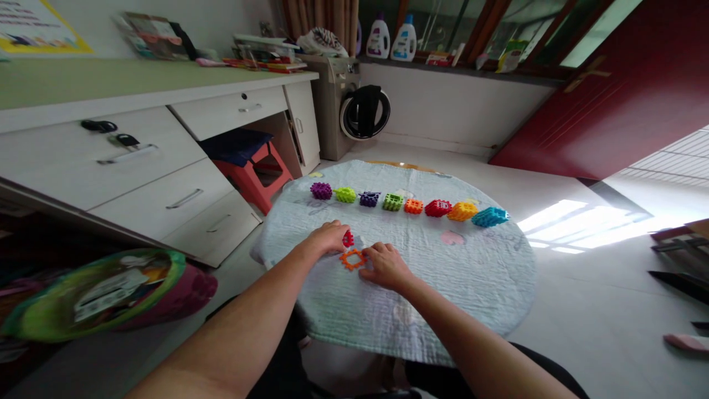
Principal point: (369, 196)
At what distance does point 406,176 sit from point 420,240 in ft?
1.209

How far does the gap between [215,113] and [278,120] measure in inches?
15.88

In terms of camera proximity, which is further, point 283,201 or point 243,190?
point 243,190

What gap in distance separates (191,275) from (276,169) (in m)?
0.740

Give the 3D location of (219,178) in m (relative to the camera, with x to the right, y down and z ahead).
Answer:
(-0.536, -0.086, 0.616)

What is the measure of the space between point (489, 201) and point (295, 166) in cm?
111.1

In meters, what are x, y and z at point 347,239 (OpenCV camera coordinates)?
(-0.058, 0.152, 0.457)

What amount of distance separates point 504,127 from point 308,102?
5.928 ft

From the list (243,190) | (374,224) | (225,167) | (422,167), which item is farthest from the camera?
(422,167)

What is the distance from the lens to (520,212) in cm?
182.4

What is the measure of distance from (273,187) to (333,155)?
0.663 metres

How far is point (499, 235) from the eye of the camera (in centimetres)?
54.0

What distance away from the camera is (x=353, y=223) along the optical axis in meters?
0.504

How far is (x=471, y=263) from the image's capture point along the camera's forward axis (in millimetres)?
449

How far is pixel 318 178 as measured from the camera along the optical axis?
64.6 cm

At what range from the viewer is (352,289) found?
365 mm

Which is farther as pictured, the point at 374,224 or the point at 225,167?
the point at 225,167

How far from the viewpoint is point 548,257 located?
3.310ft

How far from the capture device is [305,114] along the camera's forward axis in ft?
3.196

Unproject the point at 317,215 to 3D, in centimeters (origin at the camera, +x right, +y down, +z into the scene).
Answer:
(-15.4, 7.3, 51.5)

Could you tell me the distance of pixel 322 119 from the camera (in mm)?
1189

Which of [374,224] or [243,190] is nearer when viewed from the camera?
[374,224]

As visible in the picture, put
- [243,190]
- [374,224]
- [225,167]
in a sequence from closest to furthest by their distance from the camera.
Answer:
[374,224], [225,167], [243,190]
